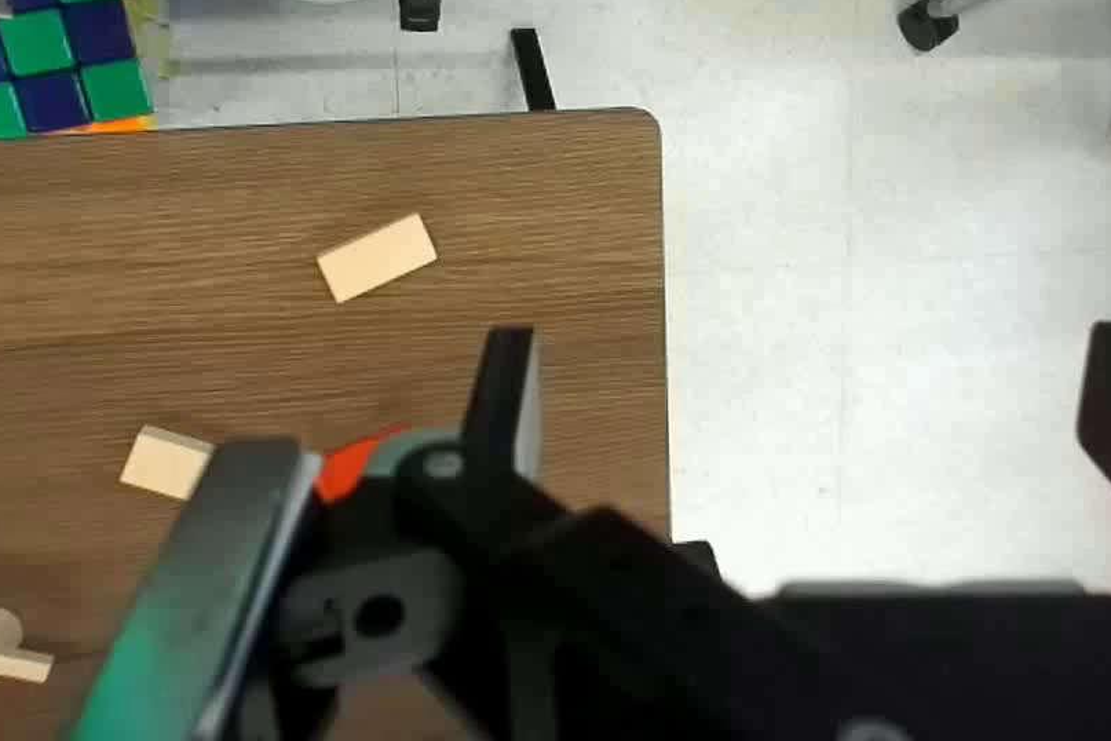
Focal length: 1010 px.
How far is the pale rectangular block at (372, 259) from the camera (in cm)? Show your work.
True span: about 6.1 cm
Endpoints: (326, 280), (428, 235)
Span in pixels = sqrt((428 - 326)^2 + (280 - 235)^2) = 111 px
Distance = focal length * true span / span in pixels = 1010 * 6.1 / 111 = 55.5 cm
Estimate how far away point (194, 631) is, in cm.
8.6
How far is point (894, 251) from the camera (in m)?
1.50
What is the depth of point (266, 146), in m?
0.55
